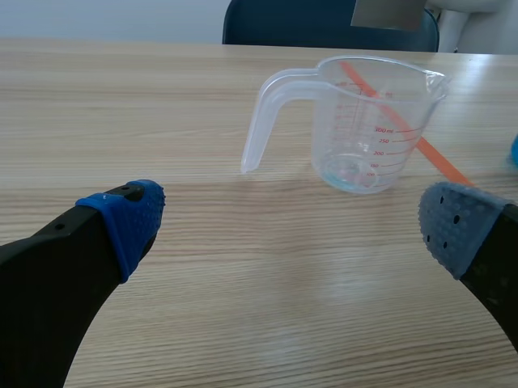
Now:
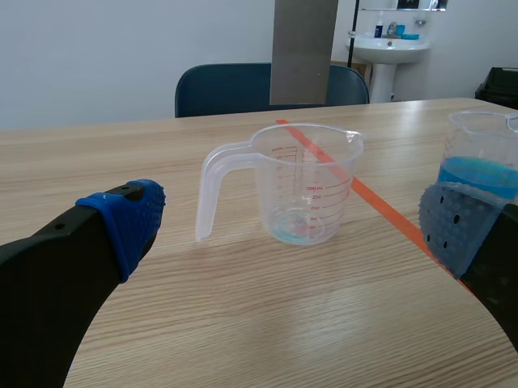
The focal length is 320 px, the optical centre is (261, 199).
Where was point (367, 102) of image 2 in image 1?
[436, 50]
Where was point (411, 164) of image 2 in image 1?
[480, 124]
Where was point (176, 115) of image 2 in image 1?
[224, 42]
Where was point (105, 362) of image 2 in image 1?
[146, 279]
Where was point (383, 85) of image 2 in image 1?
[448, 36]
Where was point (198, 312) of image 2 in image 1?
[240, 245]
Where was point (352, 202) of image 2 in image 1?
[410, 156]
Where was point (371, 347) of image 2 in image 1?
[419, 307]
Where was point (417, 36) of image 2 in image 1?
out of view
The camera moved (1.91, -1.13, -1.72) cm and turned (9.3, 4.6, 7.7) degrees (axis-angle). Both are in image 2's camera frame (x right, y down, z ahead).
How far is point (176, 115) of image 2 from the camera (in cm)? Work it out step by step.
Same point in image 1: (224, 42)
Lens distortion: small
Without the rotation = (224, 42) rotated by (-9.3, -4.6, -7.7) degrees = (184, 108)
Parallax in x = 184 − 176 = 8 px, too small to triangulate
Estimated depth ≈ 66.0 cm
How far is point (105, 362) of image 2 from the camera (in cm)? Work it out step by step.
Same point in image 1: (146, 279)
Lens distortion: small
Without the rotation = (146, 279) rotated by (-9.3, -4.6, -7.7) degrees = (125, 359)
Parallax in x = 125 − 105 = 20 px
Pixels from centre = 125 − 261 = -136 px
Depth = (focal length × move right − pixels from centre × move ahead) ÷ parallax = (320 × 1.91 − (-136) × (-1.72)) ÷ 20 = (611.2 − 233.92) ÷ 20 = 377.28 ÷ 20 = 18.9 cm
